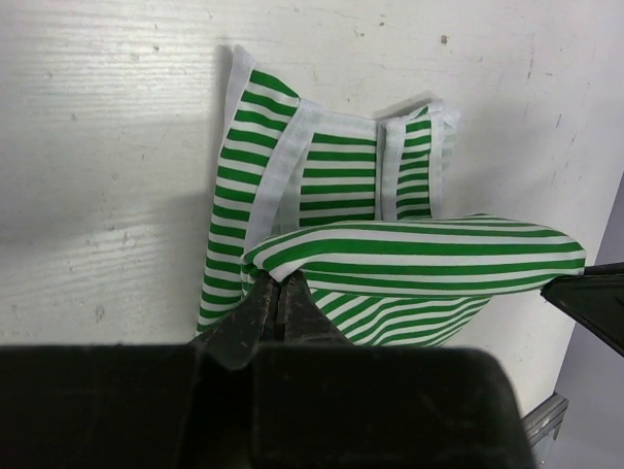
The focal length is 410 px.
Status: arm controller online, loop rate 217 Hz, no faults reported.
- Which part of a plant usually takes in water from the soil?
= The roots
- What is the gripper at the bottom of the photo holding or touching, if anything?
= It is gripping a fold of striped cloth.
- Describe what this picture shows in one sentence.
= A black gripper is handling a green and white striped piece of fabric with white trim on a pale surface, with another black gripper part at the right edge.
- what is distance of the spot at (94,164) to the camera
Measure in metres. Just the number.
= 0.162
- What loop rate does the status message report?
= The reported loop rate is 217 Hz.
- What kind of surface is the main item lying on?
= A pale, scuffed tabletop
